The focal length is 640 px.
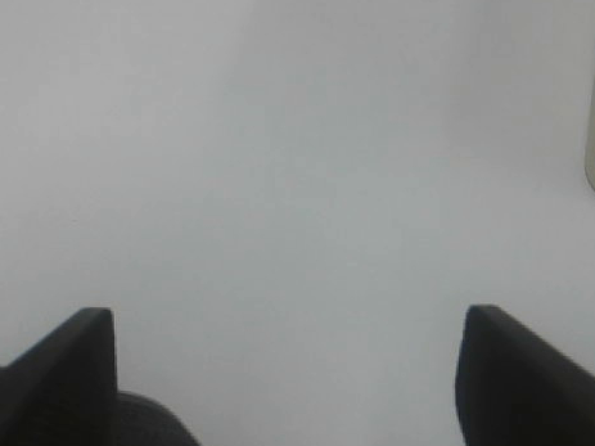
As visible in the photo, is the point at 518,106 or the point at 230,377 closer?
the point at 230,377

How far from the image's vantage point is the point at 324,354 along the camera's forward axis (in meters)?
0.335

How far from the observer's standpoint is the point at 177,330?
1.118 ft

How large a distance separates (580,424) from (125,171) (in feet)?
1.119

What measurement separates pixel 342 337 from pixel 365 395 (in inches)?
1.22

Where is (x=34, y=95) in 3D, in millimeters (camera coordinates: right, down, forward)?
(-175, -84, 421)

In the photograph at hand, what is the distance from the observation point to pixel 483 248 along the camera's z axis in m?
0.365

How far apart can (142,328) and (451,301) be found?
16.5 cm

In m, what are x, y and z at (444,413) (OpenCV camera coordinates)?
(0.071, 0.092, 0.320)

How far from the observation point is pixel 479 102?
0.419 metres

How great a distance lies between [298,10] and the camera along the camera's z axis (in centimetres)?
46.2

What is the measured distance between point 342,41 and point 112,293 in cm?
23.2

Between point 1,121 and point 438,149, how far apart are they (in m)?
0.279

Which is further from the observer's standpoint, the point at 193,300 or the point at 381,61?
the point at 381,61

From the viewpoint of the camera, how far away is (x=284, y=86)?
0.425m

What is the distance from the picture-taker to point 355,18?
0.458m

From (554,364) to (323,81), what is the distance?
350 mm

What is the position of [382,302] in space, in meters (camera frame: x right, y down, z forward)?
(0.045, 0.043, 0.349)

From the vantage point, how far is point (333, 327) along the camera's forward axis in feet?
1.121

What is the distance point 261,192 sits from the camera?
1.259ft
